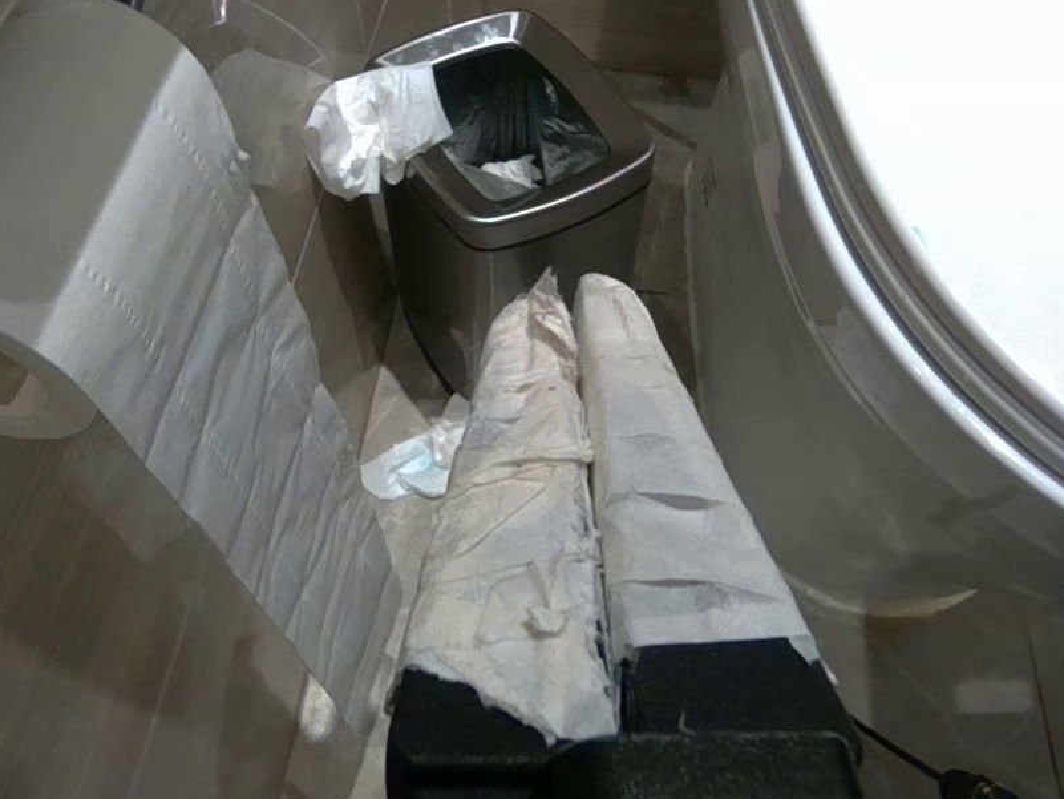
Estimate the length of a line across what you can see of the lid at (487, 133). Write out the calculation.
True size ~ 18.1 cm
Edge pixels: (415, 158), (616, 91)
Size in the image = sqrt((616 - 415)**2 + (158 - 91)**2) = 212 px
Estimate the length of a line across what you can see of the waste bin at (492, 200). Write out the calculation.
True size ~ 23.7 cm
Edge pixels: (388, 226), (650, 161)
Size in the image = sqrt((650 - 388)**2 + (226 - 161)**2) = 270 px
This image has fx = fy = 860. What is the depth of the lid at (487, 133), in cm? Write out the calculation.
Depth = focal length * true size / size in the image = 860 * 18.1 / 212 = 73.4 cm
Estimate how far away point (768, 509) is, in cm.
75.6
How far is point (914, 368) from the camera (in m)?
0.404
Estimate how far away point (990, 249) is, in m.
0.395
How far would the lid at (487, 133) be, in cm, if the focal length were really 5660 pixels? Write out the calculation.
Depth = focal length * true size / size in the image = 5660 * 18.1 / 212 = 483.2 cm
